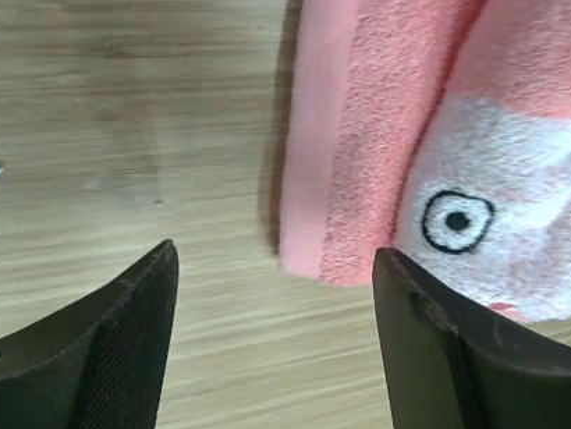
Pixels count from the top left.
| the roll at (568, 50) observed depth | 11.6 centimeters |
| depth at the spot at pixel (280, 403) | 26.0 centimeters |
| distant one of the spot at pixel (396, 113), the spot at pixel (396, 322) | the spot at pixel (396, 113) |
